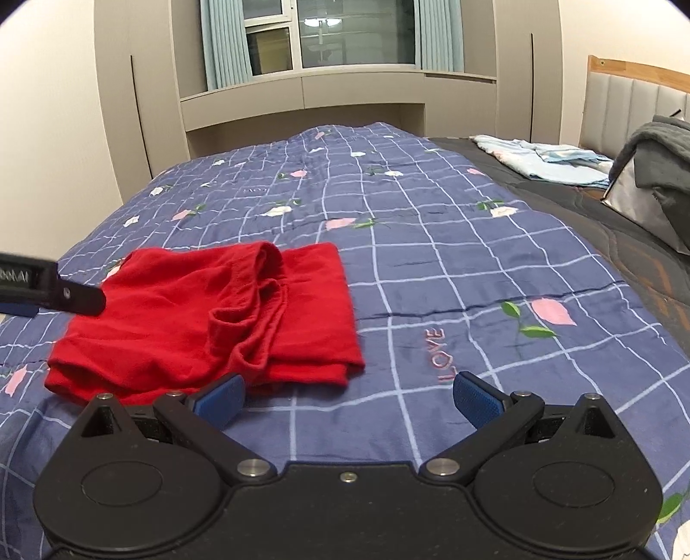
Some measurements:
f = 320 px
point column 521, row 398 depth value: 8.4 centimeters
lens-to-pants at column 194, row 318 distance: 22.9 centimeters
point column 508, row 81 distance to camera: 145.5 centimeters
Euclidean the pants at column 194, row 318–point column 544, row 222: 43.7 centimeters
